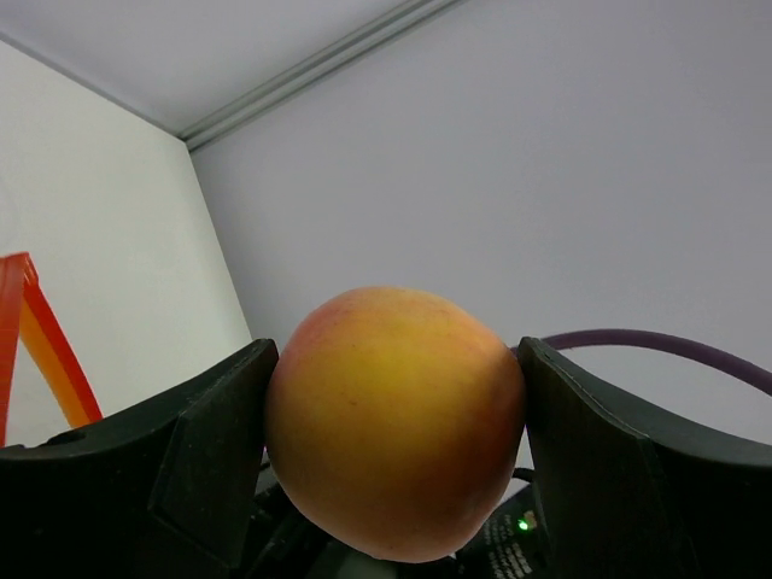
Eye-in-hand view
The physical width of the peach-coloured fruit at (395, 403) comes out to 6.4 centimetres.
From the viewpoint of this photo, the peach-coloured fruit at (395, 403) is 10.6 centimetres away.
